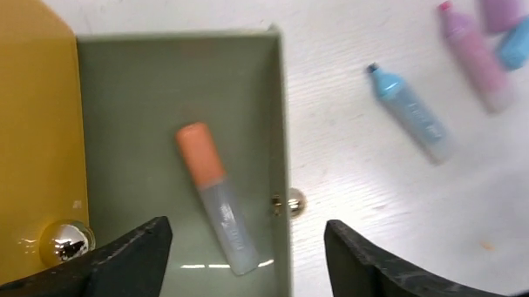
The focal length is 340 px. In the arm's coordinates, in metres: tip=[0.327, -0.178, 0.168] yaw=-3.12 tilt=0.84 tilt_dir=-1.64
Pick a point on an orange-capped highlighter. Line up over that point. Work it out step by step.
Orange-capped highlighter: pixel (217, 198)
Spot straight below the gripper: (236, 199)
Offset right in the picture: about -0.015 m
Offset up in the picture: about 0.002 m
Picture right, in the arm's axes = (cos(yaw), sin(yaw)) = (cos(-3.12), sin(-3.12)) = (-1.000, -0.022)
Picture up, in the arm's axes = (-sin(yaw), cos(yaw)) = (0.022, -1.000)
Move = offset right * picture right + offset up * picture up = -0.015 * (-1.000, -0.022) + 0.002 * (0.022, -1.000) = (0.015, -0.002) m
New position = tip + move = (0.327, -0.178) + (0.015, -0.002) = (0.342, -0.180) m
Distance to move = sqrt(0.015^2 + (-0.002)^2) = 0.015 m
Lined up to begin with (within 0.02 m)? 0.015 < 0.02, so yes
